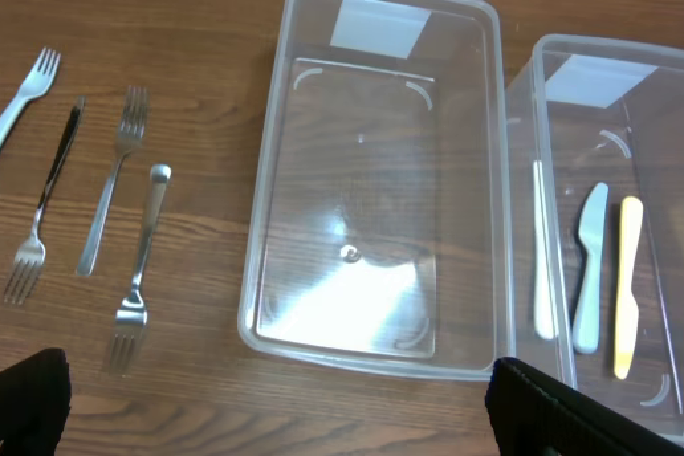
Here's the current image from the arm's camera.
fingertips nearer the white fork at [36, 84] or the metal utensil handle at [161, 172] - The metal utensil handle
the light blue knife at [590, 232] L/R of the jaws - Right
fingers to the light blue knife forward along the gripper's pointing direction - 291 millimeters
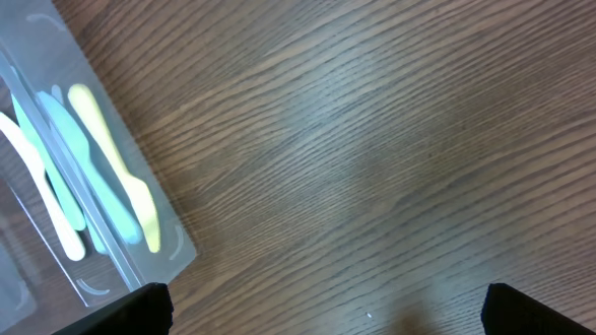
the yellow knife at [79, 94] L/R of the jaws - Left
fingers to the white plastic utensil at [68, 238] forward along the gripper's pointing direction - 215 millimeters
